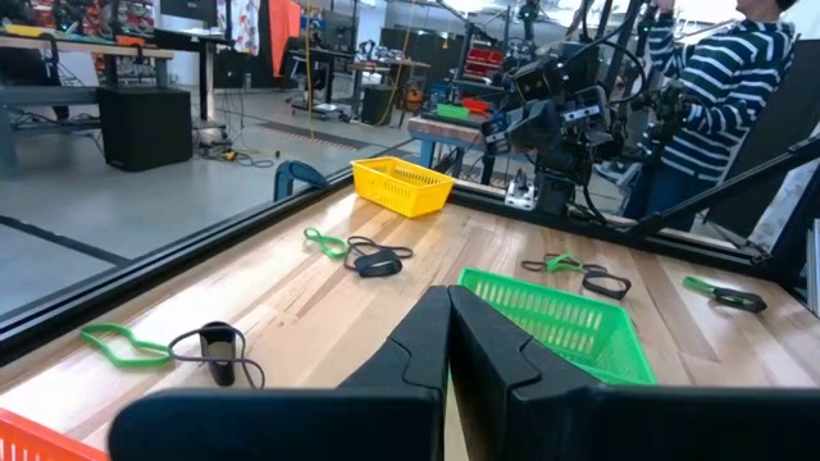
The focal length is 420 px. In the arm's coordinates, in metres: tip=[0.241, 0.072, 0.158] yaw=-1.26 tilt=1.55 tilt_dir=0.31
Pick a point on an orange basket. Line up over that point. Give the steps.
Orange basket: pixel (30, 441)
Spot straight below the gripper: below the picture
Offset right in the picture ≈ -0.165 m
Offset up in the picture ≈ 0.042 m
Picture right, in the arm's axes = (cos(yaw), sin(yaw)) = (cos(-1.26), sin(-1.26)) = (0.306, -0.952)
Picture up, in the arm's axes = (-sin(yaw), cos(yaw)) = (0.952, 0.306)
Move = offset right * picture right + offset up * picture up = -0.165 * (0.306, -0.952) + 0.042 * (0.952, 0.306) = (-0.011, 0.170) m
Target = tip + move = (0.241, 0.072) + (-0.011, 0.170) = (0.230, 0.242) m
Distance to move = sqrt((-0.011)^2 + 0.170^2) = 0.170 m
Already lined up (within 0.02 m)? 0.170 >= 0.02, so no
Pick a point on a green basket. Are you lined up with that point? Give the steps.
Green basket: pixel (579, 325)
Spot straight below the gripper: below the picture
Offset right in the picture ≈ 0.165 m
Offset up in the picture ≈ 0.232 m
Picture right, in the arm's axes = (cos(yaw), sin(yaw)) = (cos(-1.26), sin(-1.26)) = (0.306, -0.952)
Picture up, in the arm's axes = (-sin(yaw), cos(yaw)) = (0.952, 0.306)
Move = offset right * picture right + offset up * picture up = 0.165 * (0.306, -0.952) + 0.232 * (0.952, 0.306) = (0.271, -0.086) m
Target = tip + move = (0.241, 0.072) + (0.271, -0.086) = (0.512, -0.014) m
Distance to move = sqrt(0.271^2 + (-0.086)^2) = 0.284 m
Lined up (within 0.02 m)? 0.284 >= 0.02, so no
